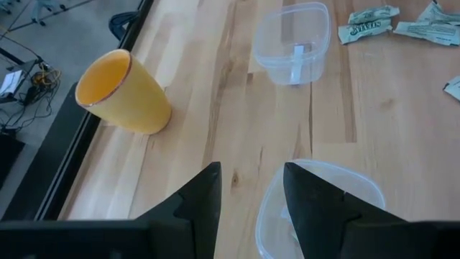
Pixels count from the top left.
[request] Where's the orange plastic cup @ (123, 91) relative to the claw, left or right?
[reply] left
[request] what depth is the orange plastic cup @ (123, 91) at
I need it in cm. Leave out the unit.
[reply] 26.2
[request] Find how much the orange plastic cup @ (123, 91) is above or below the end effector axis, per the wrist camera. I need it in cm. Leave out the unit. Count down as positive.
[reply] -0.9
